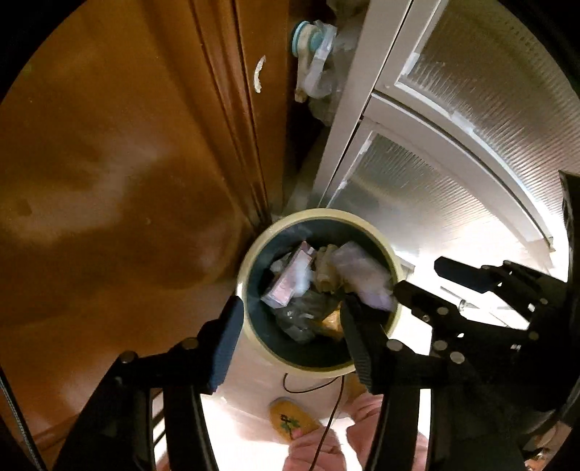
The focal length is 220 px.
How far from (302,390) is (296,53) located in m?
0.599

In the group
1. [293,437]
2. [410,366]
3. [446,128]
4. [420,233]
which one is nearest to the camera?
[410,366]

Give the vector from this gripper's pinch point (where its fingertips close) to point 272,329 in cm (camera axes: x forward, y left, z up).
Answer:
(22.3, 2.7, -10.5)

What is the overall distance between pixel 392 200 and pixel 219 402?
0.576 meters

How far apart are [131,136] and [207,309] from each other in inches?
9.55

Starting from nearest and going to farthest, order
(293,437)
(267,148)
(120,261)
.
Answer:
1. (120,261)
2. (267,148)
3. (293,437)

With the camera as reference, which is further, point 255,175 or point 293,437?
point 293,437

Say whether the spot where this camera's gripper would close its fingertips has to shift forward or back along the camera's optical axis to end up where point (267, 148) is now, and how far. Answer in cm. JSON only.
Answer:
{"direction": "forward", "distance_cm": 7.0}

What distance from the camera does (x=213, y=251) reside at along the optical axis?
0.201 meters

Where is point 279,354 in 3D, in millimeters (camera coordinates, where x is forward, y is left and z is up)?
(292, 13, -154)

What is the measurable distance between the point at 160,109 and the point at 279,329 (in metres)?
0.366

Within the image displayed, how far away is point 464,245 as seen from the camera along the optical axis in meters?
0.262

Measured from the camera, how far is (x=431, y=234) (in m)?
0.294

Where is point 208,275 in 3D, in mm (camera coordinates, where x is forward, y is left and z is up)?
(218, 82, -31)

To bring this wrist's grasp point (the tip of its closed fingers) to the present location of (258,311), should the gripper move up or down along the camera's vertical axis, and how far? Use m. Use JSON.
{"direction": "down", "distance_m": 0.065}

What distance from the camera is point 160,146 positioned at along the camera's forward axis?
7.6 cm

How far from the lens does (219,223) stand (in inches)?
7.28

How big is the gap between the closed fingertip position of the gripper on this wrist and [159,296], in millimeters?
90

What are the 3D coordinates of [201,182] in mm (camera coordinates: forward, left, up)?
(125, 53, 39)

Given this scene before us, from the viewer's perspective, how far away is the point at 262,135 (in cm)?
17.4

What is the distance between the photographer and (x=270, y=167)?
23.8cm

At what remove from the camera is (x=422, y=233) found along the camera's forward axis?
0.304 metres

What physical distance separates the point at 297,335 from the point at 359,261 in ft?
0.541

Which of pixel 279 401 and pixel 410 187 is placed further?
pixel 279 401

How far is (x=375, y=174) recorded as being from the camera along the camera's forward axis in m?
0.234

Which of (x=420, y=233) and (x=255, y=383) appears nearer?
(x=420, y=233)

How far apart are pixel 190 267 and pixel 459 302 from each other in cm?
61.9
